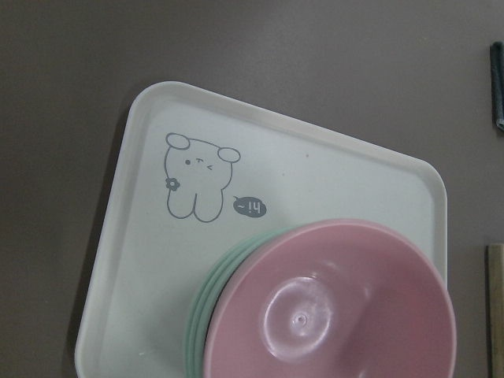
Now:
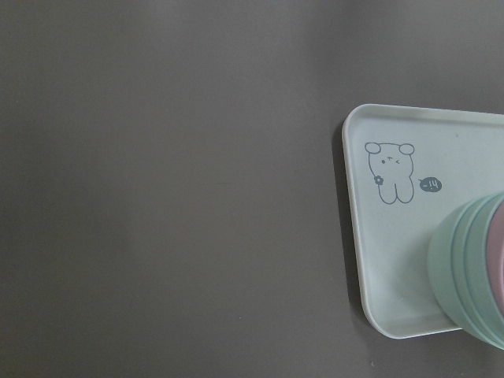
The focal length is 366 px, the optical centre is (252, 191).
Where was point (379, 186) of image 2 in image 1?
[171, 192]
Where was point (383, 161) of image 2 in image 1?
[187, 162]
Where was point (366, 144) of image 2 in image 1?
[169, 134]
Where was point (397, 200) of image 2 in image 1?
[192, 215]
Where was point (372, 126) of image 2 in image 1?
[187, 114]
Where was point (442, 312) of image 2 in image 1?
out of view
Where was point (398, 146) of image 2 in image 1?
[218, 148]
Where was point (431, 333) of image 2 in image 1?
out of view
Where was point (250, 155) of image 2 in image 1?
out of view
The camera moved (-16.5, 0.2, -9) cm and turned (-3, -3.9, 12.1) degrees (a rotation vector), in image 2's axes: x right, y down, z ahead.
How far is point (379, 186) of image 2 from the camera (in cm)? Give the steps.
Same point in image 1: (171, 192)
Lens distortion: small
Without the rotation = (171, 192) rotated by (3, 3.9, -12.1) degrees = (197, 187)
Parallax in x = 197 − 379 = -182 px
Pixels from centre = 197 − 252 = -55 px
Depth = (focal length × move right − pixels from centre × move ahead) / parallax = (366 × (-16.5) − (-55) × (-9)) / (-182) = (-6039 − 495) / (-182) = -6534 / (-182) = 35.9 cm
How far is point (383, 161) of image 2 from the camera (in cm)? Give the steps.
Same point in image 1: (187, 162)
Lens distortion: small
Without the rotation = (187, 162) rotated by (3, 3.9, -12.1) degrees = (205, 155)
Parallax in x = 205 − 383 = -178 px
Pixels from centre = 205 − 252 = -47 px
Depth = (focal length × move right − pixels from centre × move ahead) / parallax = (366 × (-16.5) − (-47) × (-9)) / (-178) = (-6039 − 423) / (-178) = -6462 / (-178) = 36.3 cm
